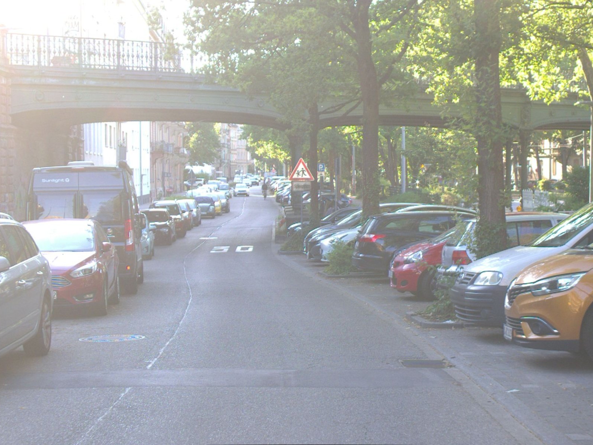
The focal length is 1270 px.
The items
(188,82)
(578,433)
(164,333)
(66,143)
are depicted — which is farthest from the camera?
(66,143)

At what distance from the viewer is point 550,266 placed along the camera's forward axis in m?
12.2

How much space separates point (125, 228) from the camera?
23.8 m

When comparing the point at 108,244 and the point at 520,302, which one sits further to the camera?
the point at 108,244

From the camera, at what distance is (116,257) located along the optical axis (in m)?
20.0

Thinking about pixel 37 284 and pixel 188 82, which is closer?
pixel 37 284

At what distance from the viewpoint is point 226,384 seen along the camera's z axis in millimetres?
11083

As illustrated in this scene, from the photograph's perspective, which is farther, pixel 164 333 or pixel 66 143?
pixel 66 143

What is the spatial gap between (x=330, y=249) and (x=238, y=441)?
2352cm

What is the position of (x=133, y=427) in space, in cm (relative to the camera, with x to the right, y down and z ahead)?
(-114, 142, 887)

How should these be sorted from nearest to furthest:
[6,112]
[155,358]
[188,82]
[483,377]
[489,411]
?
1. [489,411]
2. [483,377]
3. [155,358]
4. [6,112]
5. [188,82]

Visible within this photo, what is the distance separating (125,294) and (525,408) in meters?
12.7

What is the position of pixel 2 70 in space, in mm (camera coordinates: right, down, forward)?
(-9755, -5000, 42065)

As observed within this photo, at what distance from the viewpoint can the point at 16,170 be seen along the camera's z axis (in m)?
43.6

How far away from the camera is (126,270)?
21.1 meters

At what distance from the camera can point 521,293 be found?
12141mm

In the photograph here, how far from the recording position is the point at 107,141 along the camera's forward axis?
69.7 metres

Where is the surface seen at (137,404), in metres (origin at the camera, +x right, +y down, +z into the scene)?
(-1.24, 1.41, 9.93)

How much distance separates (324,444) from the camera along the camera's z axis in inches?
327

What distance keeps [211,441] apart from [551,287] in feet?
14.6

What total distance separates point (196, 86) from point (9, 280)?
124 feet

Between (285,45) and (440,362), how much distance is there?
70.8 ft

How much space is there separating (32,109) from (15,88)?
1.36m
